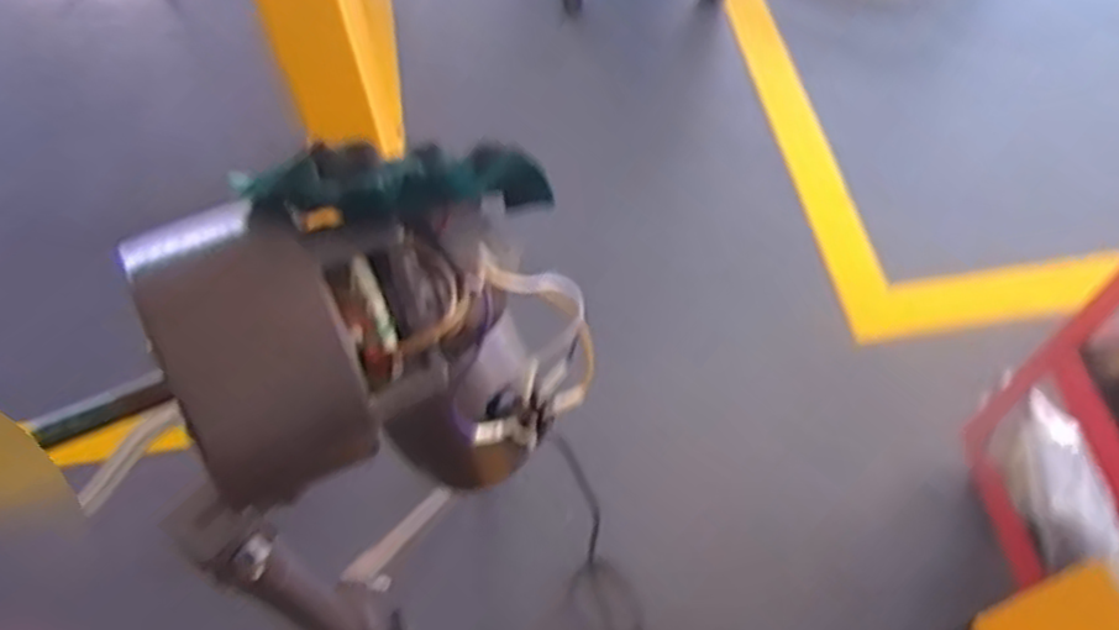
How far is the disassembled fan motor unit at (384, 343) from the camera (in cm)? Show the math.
Endpoints: (132, 301), (585, 304)
Physical span ≈ 24.5 cm
Span in pixels = √((585 − 132)² + (304 − 301)²) = 453 px
Focal length ≈ 850 px
Distance from the camera = focal length × physical span ÷ span in pixels = 850 × 24.5 ÷ 453 = 46.0 cm
